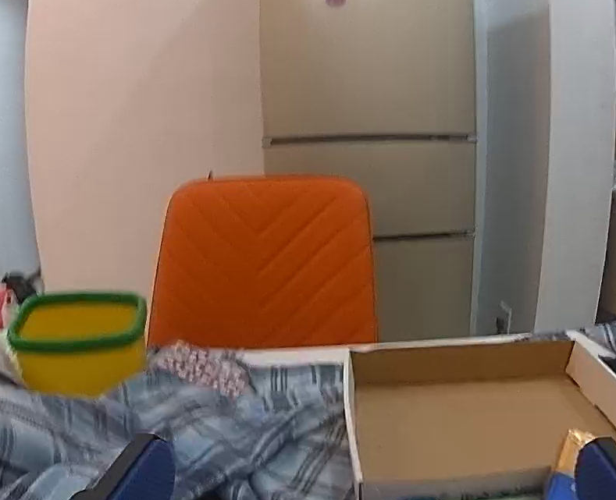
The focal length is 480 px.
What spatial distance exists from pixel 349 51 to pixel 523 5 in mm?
660

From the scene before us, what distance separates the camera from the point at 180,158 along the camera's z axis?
5.215ft

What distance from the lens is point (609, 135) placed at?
1182mm

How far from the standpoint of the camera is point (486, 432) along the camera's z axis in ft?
1.176

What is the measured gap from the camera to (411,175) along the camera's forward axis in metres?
1.122

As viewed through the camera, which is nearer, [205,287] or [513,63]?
[205,287]

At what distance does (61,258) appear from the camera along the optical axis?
1649 mm

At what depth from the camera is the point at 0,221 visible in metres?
2.814

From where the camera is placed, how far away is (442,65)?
3.489 feet

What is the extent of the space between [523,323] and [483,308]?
337mm

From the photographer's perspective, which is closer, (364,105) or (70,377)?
(70,377)

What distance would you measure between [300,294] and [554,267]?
0.907 metres

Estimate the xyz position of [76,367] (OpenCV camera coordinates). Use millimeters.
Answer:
(-209, 97, 382)

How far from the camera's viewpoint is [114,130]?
1550 millimetres

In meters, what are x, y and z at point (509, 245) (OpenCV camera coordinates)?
(0.660, -0.024, 1.487)

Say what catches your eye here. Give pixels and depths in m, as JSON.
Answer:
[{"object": "yellow bin", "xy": [77, 342], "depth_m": 0.382}]

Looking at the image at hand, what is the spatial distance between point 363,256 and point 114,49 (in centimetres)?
130.8

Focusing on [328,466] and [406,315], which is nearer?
[328,466]
